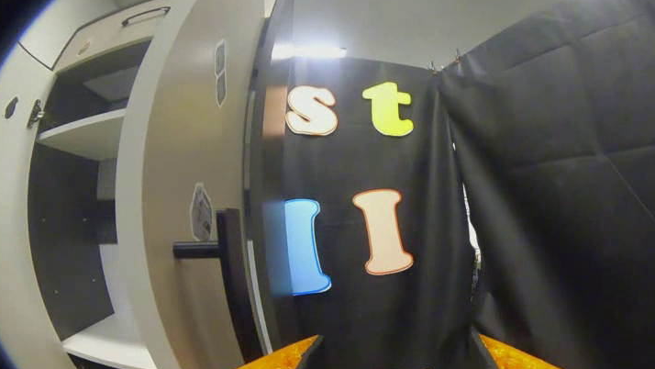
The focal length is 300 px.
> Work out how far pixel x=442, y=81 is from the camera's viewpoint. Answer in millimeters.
It's roughly 1077 mm from the lens.
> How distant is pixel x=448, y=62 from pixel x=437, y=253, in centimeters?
About 97.6 cm.
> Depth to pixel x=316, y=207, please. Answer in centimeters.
Estimated at 80.3 cm.
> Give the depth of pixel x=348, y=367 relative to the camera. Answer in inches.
Roughly 28.2 in from the viewpoint.
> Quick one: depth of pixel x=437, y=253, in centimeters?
About 88.5 cm.
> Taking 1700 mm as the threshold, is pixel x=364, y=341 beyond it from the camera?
No
